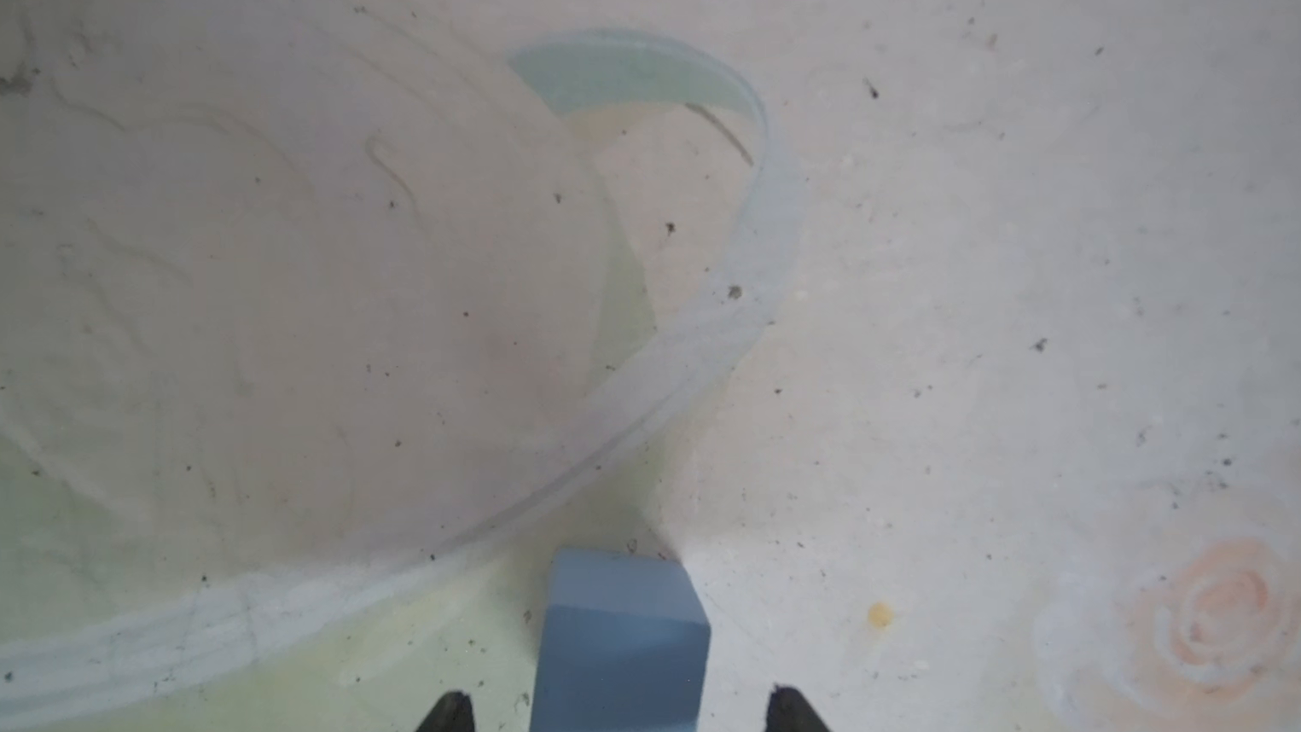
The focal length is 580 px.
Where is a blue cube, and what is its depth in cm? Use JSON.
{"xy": [629, 630], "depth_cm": 10.1}
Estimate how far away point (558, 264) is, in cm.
12.6
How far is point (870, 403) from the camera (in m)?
0.132
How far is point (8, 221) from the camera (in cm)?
11.9
